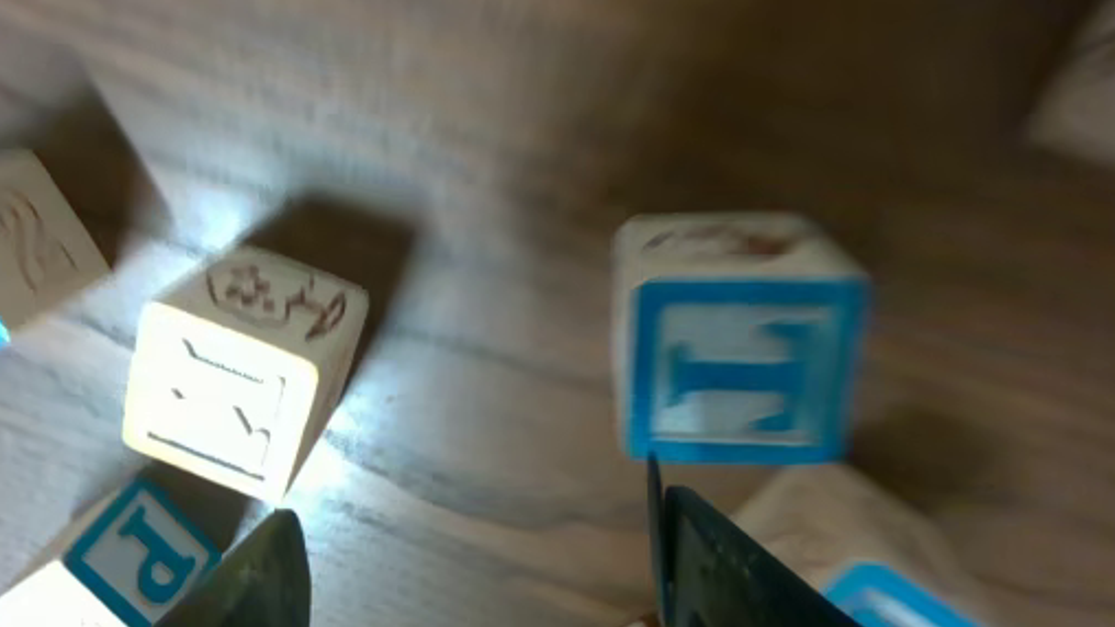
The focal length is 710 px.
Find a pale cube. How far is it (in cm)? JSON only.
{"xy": [251, 378], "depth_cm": 11.5}
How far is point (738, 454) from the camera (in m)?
0.11
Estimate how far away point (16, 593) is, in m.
0.14
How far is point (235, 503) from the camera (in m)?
0.17
